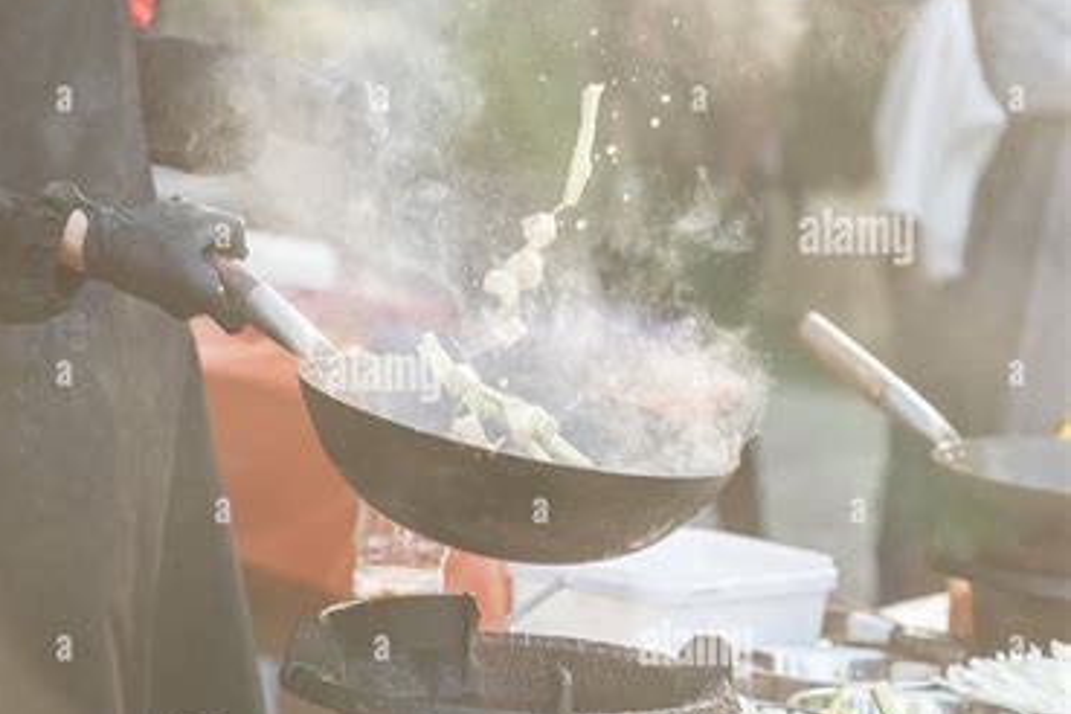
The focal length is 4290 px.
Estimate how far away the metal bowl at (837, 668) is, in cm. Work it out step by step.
Edges: (738, 677), (940, 666)
Physical span: about 24.1 cm
Span in the image = sqrt((940 - 738)^2 + (677 - 666)^2) = 202 px
Depth = focal length * physical span / span in the image = 4290 * 24.1 / 202 = 511.8 cm
